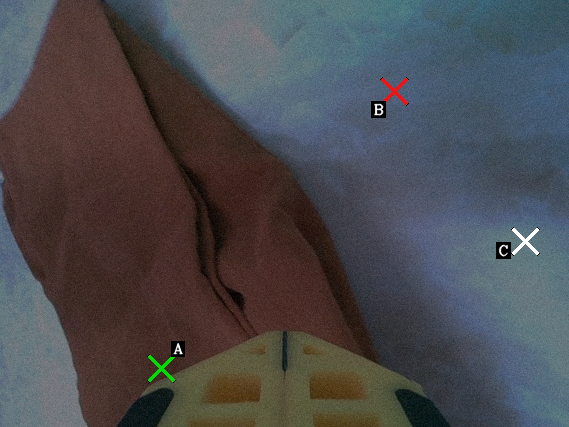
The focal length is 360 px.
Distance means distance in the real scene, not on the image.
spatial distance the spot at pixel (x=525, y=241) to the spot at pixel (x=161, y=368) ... 23.7 centimeters.
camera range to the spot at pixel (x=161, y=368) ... 25.0 centimeters.
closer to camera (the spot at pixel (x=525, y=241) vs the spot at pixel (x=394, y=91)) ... The spot at pixel (x=525, y=241).
